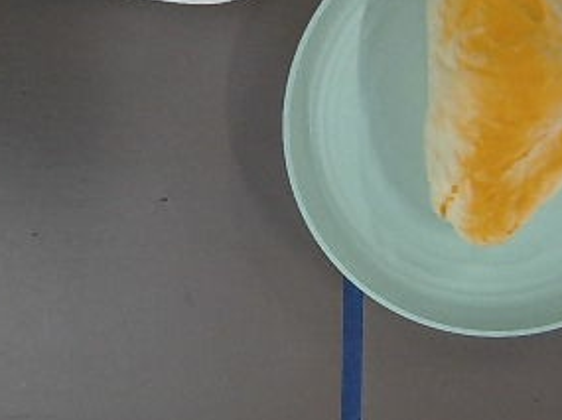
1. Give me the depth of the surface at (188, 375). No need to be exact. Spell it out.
eighteen inches
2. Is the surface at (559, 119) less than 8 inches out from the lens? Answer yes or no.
no
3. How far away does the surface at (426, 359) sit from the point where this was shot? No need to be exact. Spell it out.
eighteen inches
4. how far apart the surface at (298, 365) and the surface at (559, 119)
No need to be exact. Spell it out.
seven inches
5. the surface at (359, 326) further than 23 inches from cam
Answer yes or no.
no
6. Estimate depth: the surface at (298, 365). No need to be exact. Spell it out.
eighteen inches
